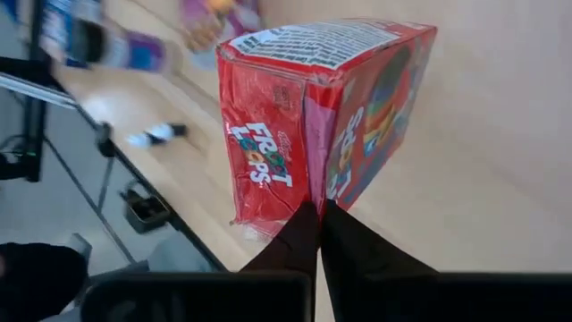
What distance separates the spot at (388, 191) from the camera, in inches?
roughly 10.0 in
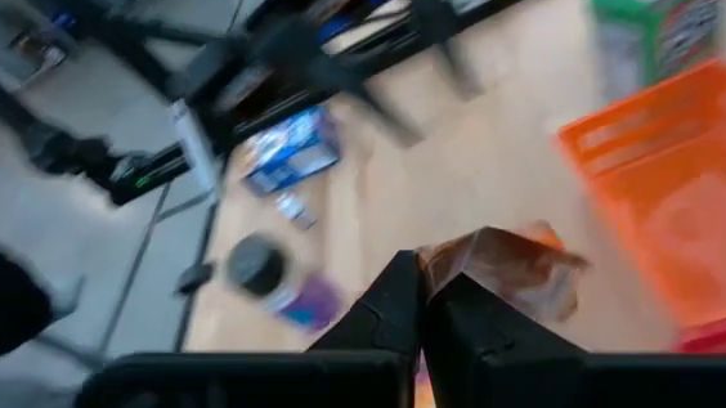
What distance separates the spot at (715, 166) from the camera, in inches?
roughly 10.7 in
